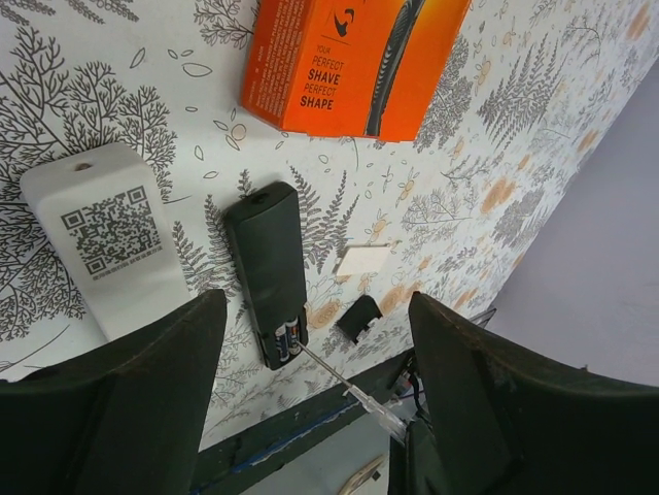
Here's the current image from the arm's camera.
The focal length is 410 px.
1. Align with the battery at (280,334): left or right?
Left
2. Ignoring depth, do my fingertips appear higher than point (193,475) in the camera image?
Yes
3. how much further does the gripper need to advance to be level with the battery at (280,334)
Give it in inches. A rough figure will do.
2 in
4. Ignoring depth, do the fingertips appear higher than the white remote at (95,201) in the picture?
No
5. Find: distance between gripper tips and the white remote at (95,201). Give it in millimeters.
80 mm
